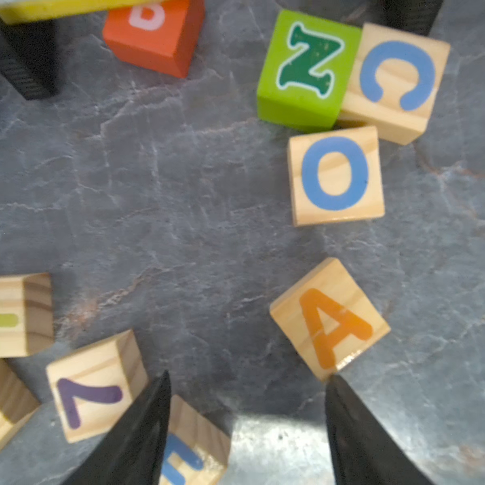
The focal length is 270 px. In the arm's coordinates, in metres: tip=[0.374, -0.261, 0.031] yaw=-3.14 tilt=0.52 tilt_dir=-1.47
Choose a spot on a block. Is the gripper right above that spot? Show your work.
Block: at (332, 319)
Going straight down, the gripper lands at: (241, 373)
Offset right in the picture ≈ 0.031 m
Offset up in the picture ≈ 0.024 m
Picture right, in the arm's axes = (cos(yaw), sin(yaw)) = (cos(-3.14), sin(-3.14)) = (-1.000, -0.002)
Picture up, in the arm's axes = (-sin(yaw), cos(yaw)) = (0.002, -1.000)
Move = offset right × picture right + offset up × picture up = 0.031 × (-1.000, -0.002) + 0.024 × (0.002, -1.000) = (-0.031, -0.024) m
Goal = tip + move = (0.374, -0.261) + (-0.031, -0.024) = (0.343, -0.285) m
Distance to move = √((-0.031)² + (-0.024)²) = 0.039 m
Lined up (within 0.02 m)? 0.039 ≥ 0.02, so no
